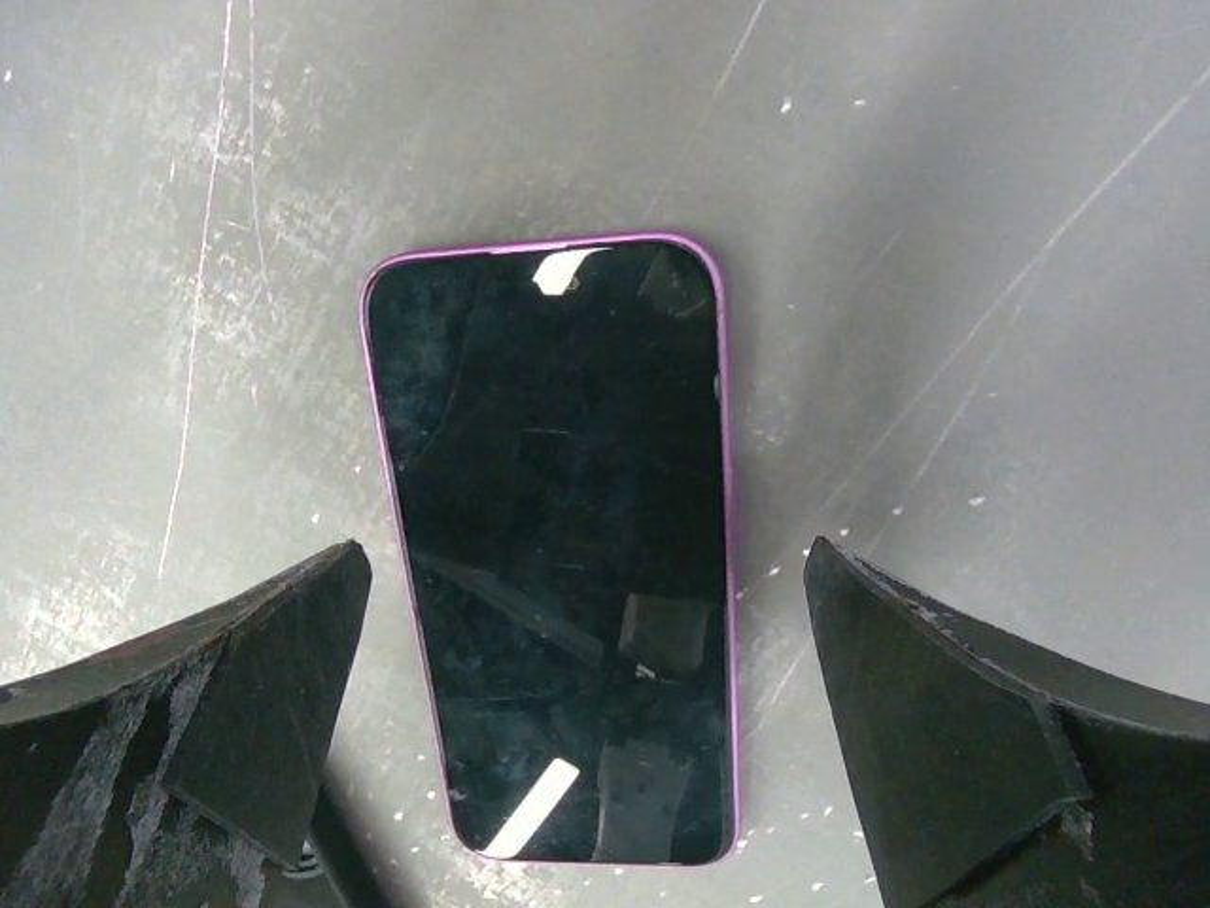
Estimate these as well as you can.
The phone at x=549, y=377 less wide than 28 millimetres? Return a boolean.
False
